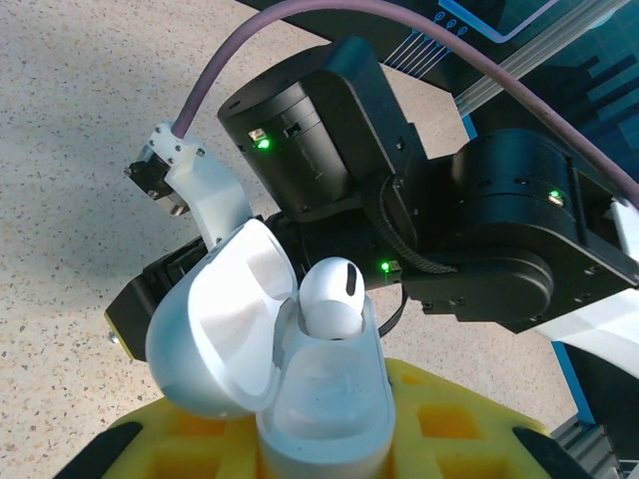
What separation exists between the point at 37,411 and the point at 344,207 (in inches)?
10.12

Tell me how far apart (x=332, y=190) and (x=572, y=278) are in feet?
0.34

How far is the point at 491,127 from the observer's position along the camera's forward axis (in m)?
0.90

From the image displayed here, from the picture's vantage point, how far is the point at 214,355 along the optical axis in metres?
0.06

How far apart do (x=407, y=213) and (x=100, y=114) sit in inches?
13.41

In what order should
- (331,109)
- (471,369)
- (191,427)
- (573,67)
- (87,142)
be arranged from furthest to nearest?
(573,67)
(471,369)
(87,142)
(331,109)
(191,427)

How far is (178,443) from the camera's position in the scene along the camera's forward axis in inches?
2.31

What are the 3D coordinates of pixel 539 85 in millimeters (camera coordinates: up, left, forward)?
(325, -466, 815)

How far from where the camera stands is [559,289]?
156 mm

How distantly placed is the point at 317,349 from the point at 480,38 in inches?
33.99

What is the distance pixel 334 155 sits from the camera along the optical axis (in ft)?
0.53

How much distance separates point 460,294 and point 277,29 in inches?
22.28

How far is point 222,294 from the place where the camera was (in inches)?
2.57

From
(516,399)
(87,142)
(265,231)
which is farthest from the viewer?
(516,399)

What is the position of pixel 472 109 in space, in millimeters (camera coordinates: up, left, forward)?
(309, -365, 920)

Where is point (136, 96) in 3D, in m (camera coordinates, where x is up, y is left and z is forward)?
(0.148, 0.190, 0.401)

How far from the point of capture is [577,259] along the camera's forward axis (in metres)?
0.14

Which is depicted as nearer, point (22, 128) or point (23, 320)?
point (23, 320)

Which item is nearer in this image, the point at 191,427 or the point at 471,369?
the point at 191,427

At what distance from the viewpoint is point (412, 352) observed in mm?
498

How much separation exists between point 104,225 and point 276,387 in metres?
0.33

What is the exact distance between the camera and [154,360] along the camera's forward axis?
0.180 feet

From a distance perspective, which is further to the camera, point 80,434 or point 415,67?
point 415,67
